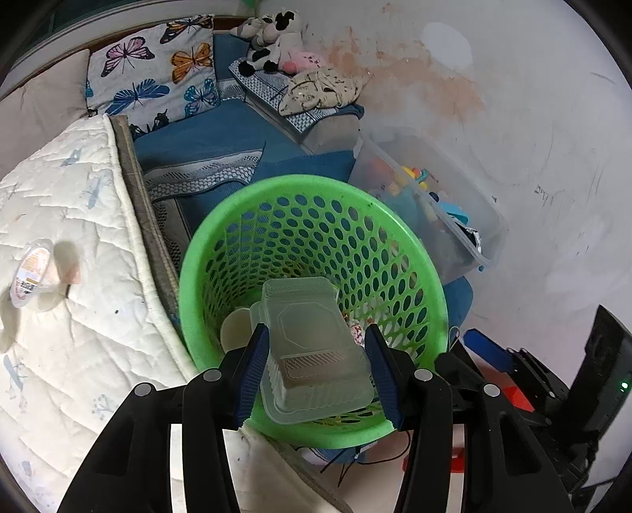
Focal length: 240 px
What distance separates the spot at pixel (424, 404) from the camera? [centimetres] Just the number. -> 6.1
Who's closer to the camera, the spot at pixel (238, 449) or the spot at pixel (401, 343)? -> spot at pixel (238, 449)
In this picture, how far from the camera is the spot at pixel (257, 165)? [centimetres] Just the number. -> 69.4
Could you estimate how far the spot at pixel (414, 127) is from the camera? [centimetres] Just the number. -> 67.1
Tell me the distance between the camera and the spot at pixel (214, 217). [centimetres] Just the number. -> 19.4
